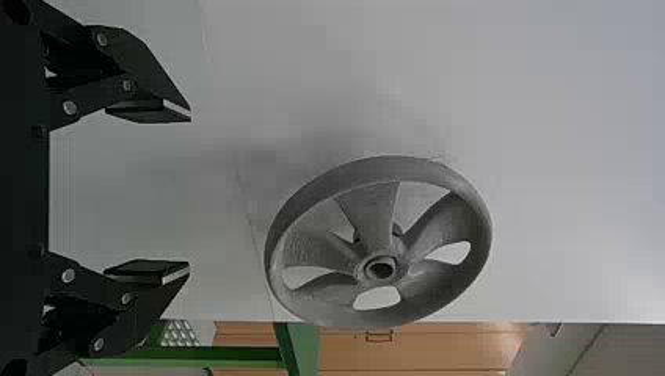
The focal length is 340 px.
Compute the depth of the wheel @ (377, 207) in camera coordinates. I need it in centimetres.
37.9
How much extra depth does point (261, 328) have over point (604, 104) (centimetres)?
102.2
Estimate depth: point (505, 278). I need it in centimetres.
59.4
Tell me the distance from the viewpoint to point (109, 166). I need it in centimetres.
48.6
